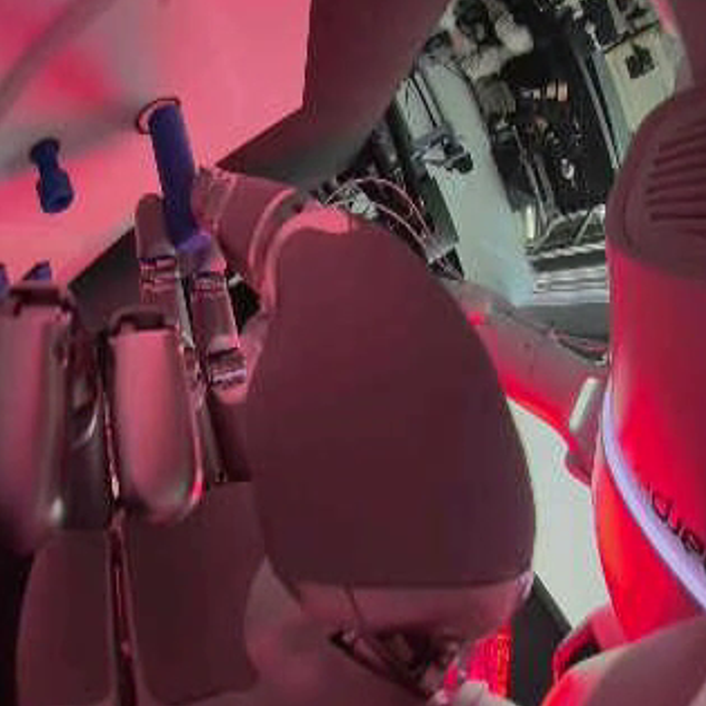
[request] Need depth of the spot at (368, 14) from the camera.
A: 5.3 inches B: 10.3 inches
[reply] A: 5.3 inches
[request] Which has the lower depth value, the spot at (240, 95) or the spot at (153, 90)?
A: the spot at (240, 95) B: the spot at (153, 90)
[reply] B: the spot at (153, 90)
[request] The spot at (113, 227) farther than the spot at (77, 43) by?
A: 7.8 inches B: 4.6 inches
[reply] B: 4.6 inches
